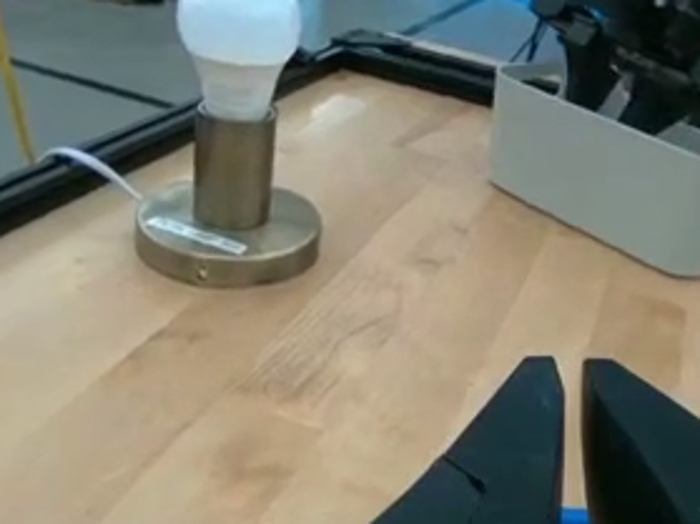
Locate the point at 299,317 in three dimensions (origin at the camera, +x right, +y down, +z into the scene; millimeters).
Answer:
(-23, 27, 413)

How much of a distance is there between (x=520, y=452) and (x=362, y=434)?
0.883 ft

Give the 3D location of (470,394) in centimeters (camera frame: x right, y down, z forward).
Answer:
(5.6, 6.1, 36.9)

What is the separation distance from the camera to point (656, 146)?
1.538 feet

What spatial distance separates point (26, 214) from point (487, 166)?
1.046ft

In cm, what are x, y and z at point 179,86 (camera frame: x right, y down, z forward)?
(-65.0, -69.1, 333.7)

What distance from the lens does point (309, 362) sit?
38.0cm

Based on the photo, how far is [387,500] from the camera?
308 mm

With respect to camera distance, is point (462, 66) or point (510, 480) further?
point (462, 66)

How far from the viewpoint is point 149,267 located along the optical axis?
43.9 centimetres

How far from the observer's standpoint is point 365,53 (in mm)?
803

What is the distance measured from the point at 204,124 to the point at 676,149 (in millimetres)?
266

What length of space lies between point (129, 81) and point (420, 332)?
3097mm

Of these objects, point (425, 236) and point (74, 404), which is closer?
point (74, 404)

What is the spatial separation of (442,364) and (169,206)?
0.18m

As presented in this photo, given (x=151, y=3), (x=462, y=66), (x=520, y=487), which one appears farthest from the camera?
(x=151, y=3)

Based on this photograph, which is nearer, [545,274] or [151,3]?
[545,274]

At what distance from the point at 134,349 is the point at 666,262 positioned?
0.31m

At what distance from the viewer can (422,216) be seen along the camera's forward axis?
0.53 m

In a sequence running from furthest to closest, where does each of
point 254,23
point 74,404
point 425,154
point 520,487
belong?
point 425,154 > point 254,23 > point 74,404 > point 520,487

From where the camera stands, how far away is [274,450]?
0.33 m

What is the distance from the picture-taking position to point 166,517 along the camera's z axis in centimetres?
29.5

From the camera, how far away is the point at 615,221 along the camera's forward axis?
0.51m
